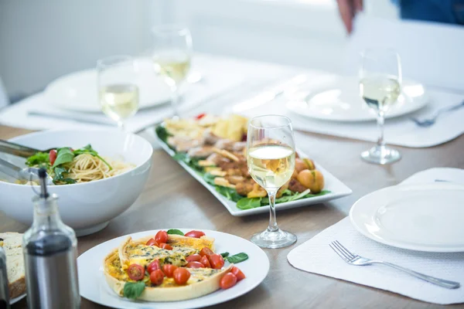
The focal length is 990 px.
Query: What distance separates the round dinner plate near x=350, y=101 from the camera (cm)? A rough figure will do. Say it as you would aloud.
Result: two hundred four centimetres
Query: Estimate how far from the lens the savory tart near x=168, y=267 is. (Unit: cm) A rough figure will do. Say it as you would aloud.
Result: one hundred twenty-six centimetres
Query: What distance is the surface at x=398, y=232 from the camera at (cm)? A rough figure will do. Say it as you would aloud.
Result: one hundred forty centimetres
